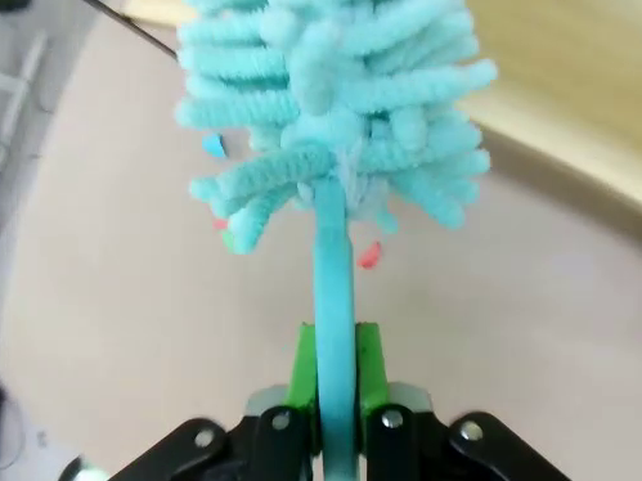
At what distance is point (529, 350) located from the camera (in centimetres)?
31.7

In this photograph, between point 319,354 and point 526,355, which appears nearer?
point 319,354

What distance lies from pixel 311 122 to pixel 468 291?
265mm

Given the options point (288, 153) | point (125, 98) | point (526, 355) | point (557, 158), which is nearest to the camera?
point (288, 153)

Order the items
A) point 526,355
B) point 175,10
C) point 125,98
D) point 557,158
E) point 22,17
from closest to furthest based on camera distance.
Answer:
point 557,158, point 175,10, point 526,355, point 125,98, point 22,17

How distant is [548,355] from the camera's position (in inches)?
12.32

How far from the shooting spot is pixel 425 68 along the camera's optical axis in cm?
9.2

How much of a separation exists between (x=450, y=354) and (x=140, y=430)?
0.295 meters

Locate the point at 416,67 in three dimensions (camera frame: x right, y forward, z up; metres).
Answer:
(0.021, 0.098, 0.039)

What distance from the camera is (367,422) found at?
102 mm

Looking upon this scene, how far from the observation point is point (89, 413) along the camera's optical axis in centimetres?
41.4

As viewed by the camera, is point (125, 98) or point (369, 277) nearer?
point (369, 277)

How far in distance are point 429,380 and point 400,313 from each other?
56 millimetres

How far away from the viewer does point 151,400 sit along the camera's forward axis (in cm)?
39.4

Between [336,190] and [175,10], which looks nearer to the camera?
[336,190]

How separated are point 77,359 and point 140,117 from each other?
9.79 inches

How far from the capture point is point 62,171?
0.425 m

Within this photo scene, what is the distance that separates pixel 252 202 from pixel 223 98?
2.7 centimetres

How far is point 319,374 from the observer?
11.0 cm

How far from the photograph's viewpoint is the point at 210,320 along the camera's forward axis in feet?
1.244

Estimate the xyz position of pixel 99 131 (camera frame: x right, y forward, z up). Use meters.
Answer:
(-0.218, 0.413, 0.107)

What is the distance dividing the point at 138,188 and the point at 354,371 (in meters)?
0.347

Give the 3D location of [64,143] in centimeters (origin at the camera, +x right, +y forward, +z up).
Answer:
(-26.6, 42.5, 10.1)
